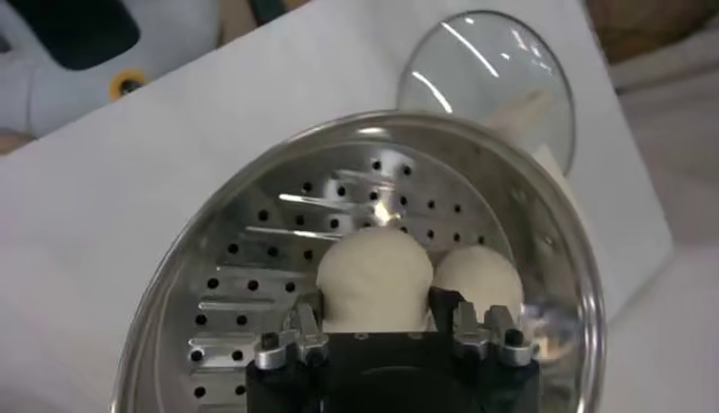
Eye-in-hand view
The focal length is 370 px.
Question: how about the baozi at (376, 275), is it farther than 30 cm from the camera
Reply YES or NO.
Answer: NO

Question: How far is the point at (182, 337) from where the picture was taken? (Unit: cm)
Answer: Approximately 22.9 cm

Question: Who's farther from the camera here, the point at (464, 55) or the point at (258, 257)?
Answer: The point at (464, 55)

Question: So how far away from us is the point at (153, 189) in this picture? (Unit: cm)
Answer: Approximately 35.0 cm

Question: What is the distance between the camera and the point at (430, 386)? (Unit: cm)
Answer: Approximately 13.0 cm

